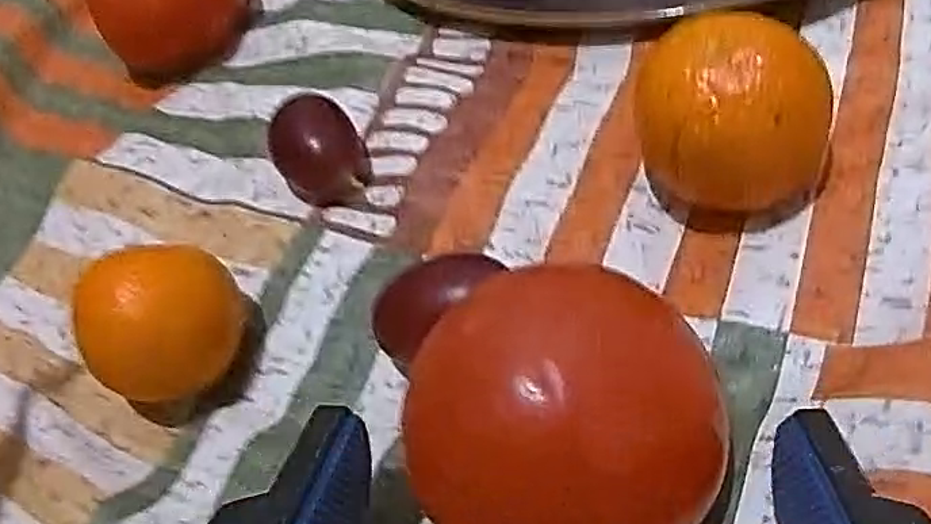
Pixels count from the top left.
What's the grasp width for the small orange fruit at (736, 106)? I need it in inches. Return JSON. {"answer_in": 1.4}
